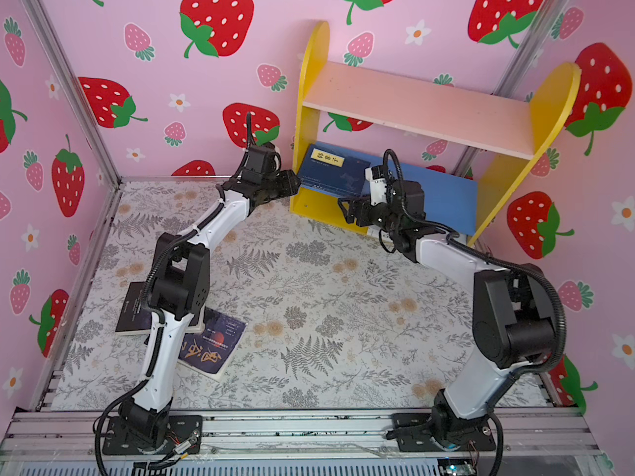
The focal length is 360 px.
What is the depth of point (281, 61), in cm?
97.3
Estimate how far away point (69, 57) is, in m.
0.952
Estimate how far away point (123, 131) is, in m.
1.122
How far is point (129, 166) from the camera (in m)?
1.234
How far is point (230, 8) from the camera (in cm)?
86.2
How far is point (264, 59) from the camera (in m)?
0.971
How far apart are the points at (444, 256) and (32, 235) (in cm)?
89.0
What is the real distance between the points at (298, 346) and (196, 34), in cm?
82.1
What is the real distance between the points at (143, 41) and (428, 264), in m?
0.860
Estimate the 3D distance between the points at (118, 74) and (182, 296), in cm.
70.1
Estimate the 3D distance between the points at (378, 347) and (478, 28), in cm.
83.6
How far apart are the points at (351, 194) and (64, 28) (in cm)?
84.5
